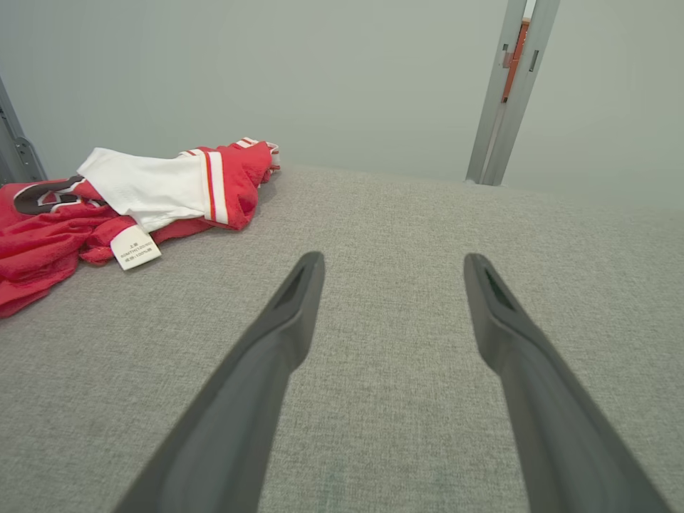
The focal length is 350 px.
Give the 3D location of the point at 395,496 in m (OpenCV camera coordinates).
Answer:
(0.024, 0.107, 0.155)

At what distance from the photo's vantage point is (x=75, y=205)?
10.55 inches

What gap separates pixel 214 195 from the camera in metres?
0.293

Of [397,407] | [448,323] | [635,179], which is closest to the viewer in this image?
[397,407]

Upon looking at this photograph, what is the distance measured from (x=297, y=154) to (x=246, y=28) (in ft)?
0.787

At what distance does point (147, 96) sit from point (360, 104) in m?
0.428

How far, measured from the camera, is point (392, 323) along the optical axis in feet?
0.736

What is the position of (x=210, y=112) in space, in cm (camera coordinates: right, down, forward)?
(-26.3, -29.1, 71.8)

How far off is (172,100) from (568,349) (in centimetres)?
79.2

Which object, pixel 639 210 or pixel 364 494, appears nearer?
pixel 364 494

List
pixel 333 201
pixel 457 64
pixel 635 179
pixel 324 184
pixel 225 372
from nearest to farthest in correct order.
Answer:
pixel 225 372 < pixel 333 201 < pixel 324 184 < pixel 457 64 < pixel 635 179

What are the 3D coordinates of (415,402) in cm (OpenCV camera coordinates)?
(3.9, 7.8, 18.5)

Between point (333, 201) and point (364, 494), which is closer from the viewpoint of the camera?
point (364, 494)

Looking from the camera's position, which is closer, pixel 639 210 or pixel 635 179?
pixel 639 210

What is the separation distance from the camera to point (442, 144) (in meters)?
0.681

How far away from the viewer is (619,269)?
0.885 feet

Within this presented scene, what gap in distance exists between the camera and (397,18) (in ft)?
1.852

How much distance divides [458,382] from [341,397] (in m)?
0.066

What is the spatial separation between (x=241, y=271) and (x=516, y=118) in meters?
0.608

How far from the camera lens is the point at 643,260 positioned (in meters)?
0.281

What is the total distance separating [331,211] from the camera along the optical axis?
1.099 feet

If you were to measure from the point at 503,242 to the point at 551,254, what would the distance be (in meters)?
0.042

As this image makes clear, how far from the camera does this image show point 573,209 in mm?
365
